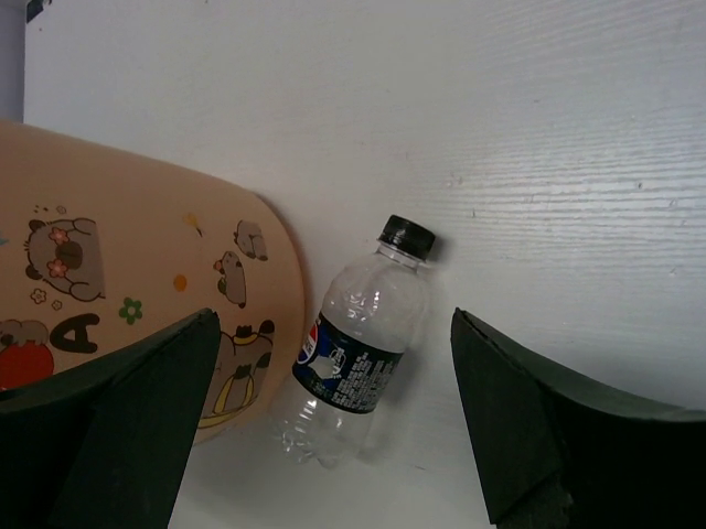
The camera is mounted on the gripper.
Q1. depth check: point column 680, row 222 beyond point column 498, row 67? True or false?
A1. false

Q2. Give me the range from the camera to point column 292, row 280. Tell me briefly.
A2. From the viewpoint of this photo, point column 292, row 280 is 0.30 m away.

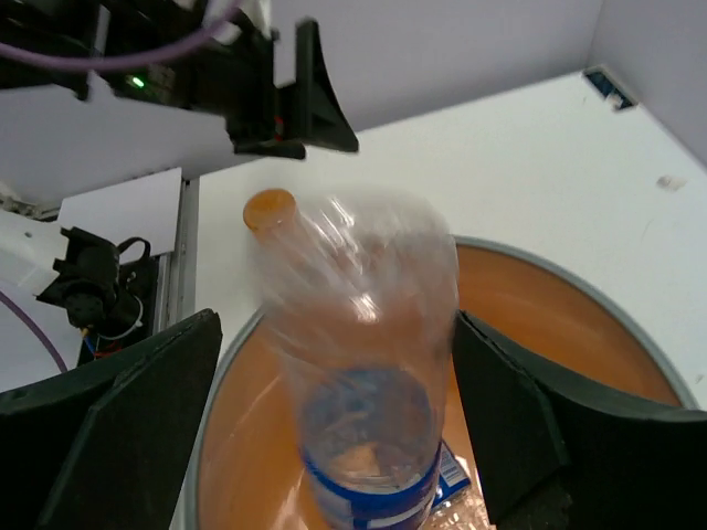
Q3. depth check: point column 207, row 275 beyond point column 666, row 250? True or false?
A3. true

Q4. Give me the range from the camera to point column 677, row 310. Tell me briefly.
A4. From the viewpoint of this photo, point column 677, row 310 is 0.46 m away.

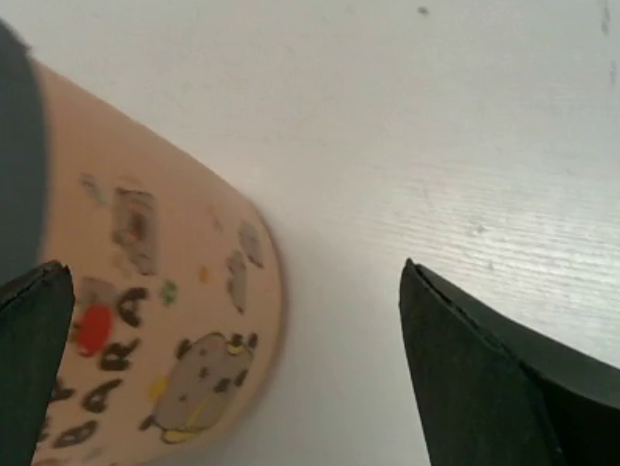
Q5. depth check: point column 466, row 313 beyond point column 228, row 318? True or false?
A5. false

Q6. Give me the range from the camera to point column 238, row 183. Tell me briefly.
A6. From the viewpoint of this photo, point column 238, row 183 is 0.45 m away.

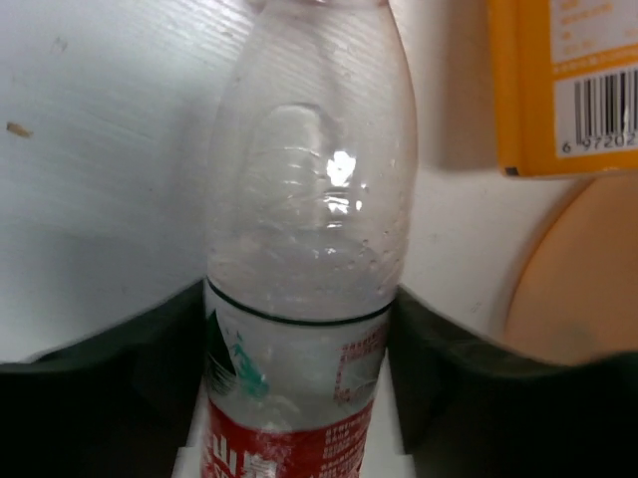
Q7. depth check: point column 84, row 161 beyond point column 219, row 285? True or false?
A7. true

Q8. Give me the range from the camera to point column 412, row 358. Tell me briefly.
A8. From the viewpoint of this photo, point column 412, row 358 is 0.10 m away.

